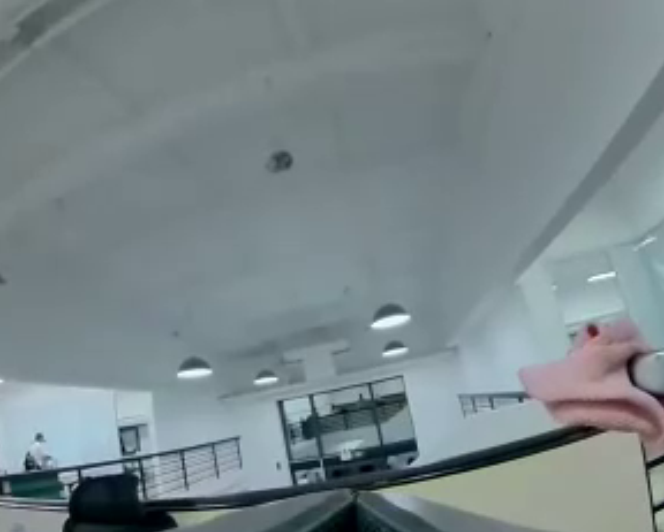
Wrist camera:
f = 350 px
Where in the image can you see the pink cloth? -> (612, 388)
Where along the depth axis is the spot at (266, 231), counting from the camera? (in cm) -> Around 426 centimetres
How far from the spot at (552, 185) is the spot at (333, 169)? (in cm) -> Around 207 centimetres
